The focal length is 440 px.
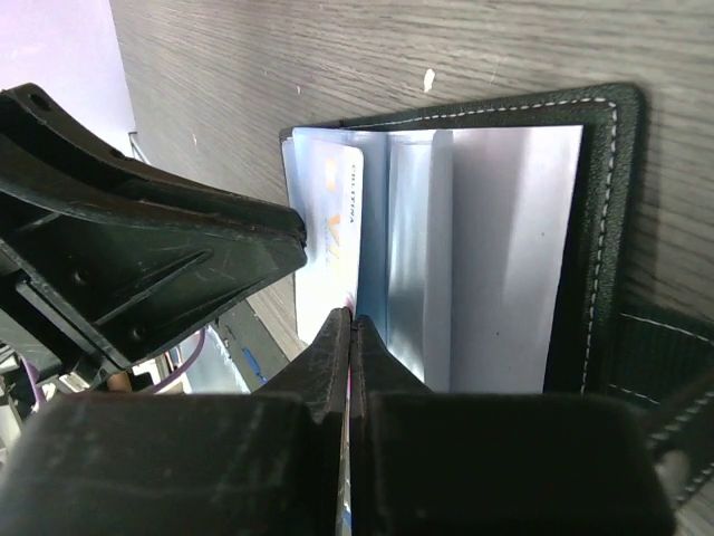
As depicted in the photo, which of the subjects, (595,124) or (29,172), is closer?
(595,124)

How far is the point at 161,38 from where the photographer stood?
35.5 cm

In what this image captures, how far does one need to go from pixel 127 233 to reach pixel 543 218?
0.440ft

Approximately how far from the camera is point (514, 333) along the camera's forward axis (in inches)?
4.36

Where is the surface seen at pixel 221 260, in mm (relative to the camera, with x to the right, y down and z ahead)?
(-52, -3, 166)

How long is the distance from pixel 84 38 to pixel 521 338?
2.212ft

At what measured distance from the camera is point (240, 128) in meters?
0.252

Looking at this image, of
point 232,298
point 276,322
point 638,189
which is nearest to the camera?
point 638,189

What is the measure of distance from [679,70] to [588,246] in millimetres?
34

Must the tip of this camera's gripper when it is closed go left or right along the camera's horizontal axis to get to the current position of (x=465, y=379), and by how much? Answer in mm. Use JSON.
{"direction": "right", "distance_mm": 35}

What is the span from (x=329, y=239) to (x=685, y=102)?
0.115 meters

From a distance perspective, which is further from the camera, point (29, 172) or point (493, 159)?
point (29, 172)

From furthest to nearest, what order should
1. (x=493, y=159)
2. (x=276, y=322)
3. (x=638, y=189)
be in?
(x=276, y=322)
(x=493, y=159)
(x=638, y=189)

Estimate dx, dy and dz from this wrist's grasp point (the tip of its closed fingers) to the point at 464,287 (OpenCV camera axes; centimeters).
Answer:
(3.3, -1.2, -2.6)

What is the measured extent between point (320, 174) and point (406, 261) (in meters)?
0.052

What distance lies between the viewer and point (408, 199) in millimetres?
127

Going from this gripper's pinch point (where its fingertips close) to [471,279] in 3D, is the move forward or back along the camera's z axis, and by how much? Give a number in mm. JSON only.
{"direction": "back", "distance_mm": 29}

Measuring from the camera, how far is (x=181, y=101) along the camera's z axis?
0.353 metres

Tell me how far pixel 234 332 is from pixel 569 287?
34.1cm

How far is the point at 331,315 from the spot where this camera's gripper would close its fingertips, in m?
0.013

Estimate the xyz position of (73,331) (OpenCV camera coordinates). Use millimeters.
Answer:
(-101, 22, 153)

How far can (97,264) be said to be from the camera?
0.512 feet

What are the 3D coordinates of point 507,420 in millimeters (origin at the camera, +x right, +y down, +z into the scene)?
(11, 12, 33)

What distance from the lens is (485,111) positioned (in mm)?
104

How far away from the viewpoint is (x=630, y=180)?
81mm

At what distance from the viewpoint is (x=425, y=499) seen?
30 millimetres

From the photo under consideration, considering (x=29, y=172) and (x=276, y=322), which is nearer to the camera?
(x=29, y=172)
